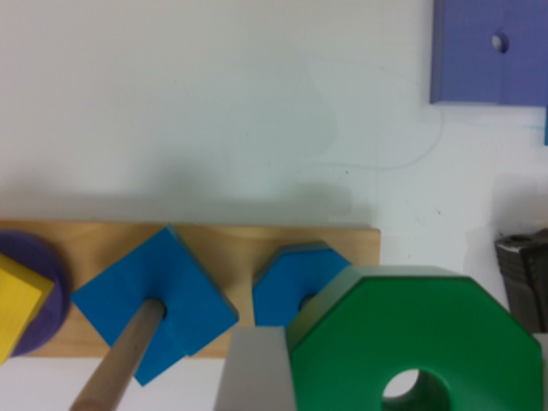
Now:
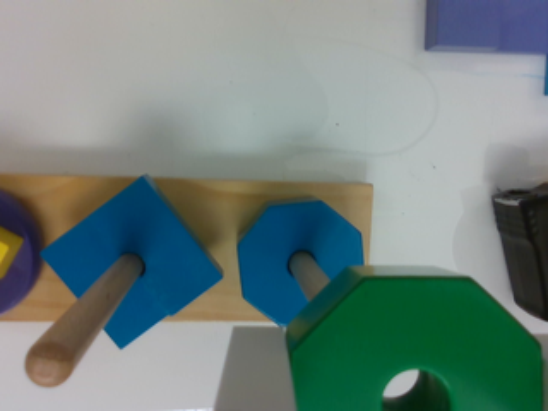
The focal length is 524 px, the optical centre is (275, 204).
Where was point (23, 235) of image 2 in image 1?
[54, 279]
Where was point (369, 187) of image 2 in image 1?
[376, 233]
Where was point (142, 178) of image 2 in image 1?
[165, 229]
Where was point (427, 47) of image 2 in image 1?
[432, 101]
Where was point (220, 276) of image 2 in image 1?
[236, 319]
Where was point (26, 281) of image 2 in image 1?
[56, 322]
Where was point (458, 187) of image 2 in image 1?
[462, 232]
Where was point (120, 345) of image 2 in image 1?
[142, 382]
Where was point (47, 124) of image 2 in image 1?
[76, 173]
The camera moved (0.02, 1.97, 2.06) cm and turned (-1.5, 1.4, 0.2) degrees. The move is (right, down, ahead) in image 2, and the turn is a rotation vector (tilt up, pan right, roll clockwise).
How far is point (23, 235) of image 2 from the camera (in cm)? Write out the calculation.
In image 1: (54, 279)
Lens distortion: small
Corrected for the turn = (54, 279) rotated by (1.5, -1.4, -0.2) degrees = (40, 267)
Shift in y = 267 − 235 = 32 px
Pixels from centre = 267 − 204 = 63 px
Depth = (focal length × move down − pixels from centre × move ahead) / shift = (524 × 1.97 − 63 × 2.06) / 32 = (1032.28 − 129.78) / 32 = 902.5 / 32 = 28.2 cm
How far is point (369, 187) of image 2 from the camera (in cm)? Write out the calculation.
In image 1: (376, 233)
Lens distortion: small
Corrected for the turn = (376, 233) rotated by (1.5, -1.4, -0.2) degrees = (363, 219)
Shift in y = 219 − 187 = 32 px
Pixels from centre = 219 − 204 = 15 px
Depth = (focal length × move down − pixels from centre × move ahead) / shift = (524 × 1.97 − 15 × 2.06) / 32 = (1032.28 − 30.9) / 32 = 1001.38 / 32 = 31.3 cm
